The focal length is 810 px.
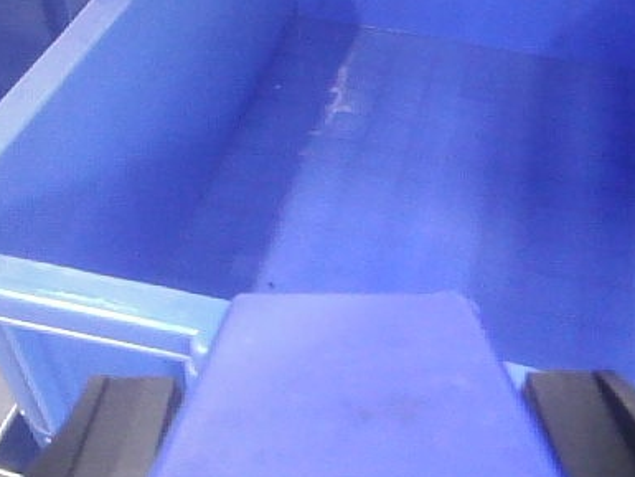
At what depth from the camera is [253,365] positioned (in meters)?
0.101

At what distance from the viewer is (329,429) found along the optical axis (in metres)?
0.084

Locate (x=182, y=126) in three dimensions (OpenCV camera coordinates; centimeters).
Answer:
(-8.0, -6.7, 48.9)

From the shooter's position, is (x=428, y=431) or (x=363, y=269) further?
(x=363, y=269)

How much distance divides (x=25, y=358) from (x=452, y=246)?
28.7cm

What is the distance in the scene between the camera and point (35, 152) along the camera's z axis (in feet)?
1.125

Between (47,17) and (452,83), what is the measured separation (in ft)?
0.987

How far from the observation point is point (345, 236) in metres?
0.519

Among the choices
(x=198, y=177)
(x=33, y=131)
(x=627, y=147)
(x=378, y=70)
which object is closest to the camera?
(x=33, y=131)

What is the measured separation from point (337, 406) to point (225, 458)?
0.049 feet

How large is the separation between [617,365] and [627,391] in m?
0.379

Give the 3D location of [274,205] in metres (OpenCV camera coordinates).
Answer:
(-0.028, -0.022, 0.538)

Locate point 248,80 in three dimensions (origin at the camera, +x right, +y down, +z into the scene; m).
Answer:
(-0.050, -0.115, 0.595)

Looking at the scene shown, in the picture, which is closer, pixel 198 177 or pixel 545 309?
pixel 545 309

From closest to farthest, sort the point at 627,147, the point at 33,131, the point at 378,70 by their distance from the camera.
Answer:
the point at 33,131 → the point at 627,147 → the point at 378,70

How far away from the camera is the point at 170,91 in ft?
1.519

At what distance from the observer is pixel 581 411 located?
102 mm

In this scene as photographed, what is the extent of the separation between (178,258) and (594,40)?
371 mm

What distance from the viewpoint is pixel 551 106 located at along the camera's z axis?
24.23 inches

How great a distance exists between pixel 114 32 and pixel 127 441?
324 millimetres

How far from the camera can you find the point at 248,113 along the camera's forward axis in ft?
1.976

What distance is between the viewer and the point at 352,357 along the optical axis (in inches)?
4.08
